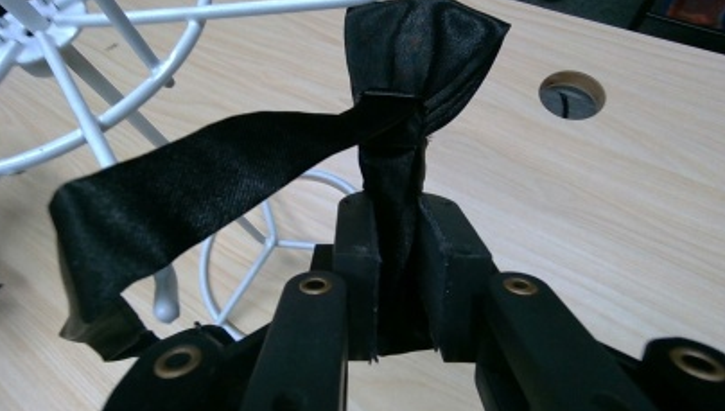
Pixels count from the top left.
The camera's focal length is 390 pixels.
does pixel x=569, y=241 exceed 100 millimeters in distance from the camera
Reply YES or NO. YES
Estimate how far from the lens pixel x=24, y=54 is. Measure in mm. about 105 millimeters
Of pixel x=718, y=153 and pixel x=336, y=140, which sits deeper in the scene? pixel x=718, y=153
